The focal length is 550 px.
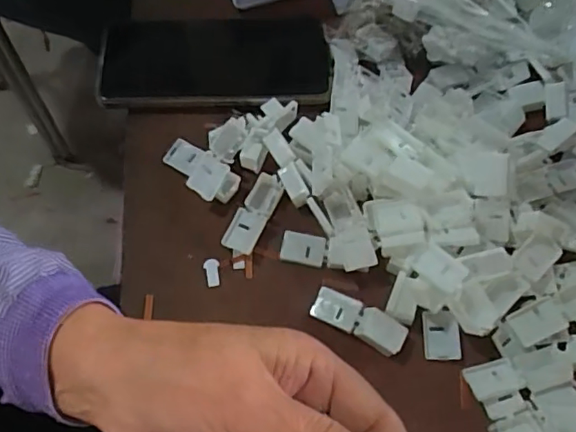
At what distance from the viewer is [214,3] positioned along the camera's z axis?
511 millimetres

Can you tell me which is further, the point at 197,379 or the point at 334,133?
the point at 334,133

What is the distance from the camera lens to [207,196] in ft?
1.141

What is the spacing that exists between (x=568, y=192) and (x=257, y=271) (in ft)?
0.668

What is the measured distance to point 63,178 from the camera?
48.84 inches

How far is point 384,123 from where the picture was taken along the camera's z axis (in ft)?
1.181

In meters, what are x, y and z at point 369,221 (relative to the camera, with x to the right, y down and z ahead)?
(0.050, 0.003, 0.342)

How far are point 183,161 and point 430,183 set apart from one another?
0.525 ft

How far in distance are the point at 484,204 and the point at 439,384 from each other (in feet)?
0.359

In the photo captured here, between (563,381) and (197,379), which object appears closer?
(197,379)

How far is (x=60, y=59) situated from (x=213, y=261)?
116.0 centimetres

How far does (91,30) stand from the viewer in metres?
0.769

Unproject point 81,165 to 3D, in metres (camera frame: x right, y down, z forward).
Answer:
(-0.476, -0.117, 1.240)

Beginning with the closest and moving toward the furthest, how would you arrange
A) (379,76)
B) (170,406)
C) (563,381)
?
(170,406) < (563,381) < (379,76)

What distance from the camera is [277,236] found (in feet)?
1.153

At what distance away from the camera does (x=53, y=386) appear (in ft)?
0.799

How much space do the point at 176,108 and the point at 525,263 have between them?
0.249m

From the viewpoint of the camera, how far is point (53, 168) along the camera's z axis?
123.2 cm

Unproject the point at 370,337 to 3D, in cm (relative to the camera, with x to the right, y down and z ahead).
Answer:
(4.7, 6.9, 31.6)

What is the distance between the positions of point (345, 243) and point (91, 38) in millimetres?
612

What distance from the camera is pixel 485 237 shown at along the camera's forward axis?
1.122 ft

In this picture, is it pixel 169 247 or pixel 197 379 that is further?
pixel 169 247

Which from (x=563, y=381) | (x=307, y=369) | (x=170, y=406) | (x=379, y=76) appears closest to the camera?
(x=170, y=406)
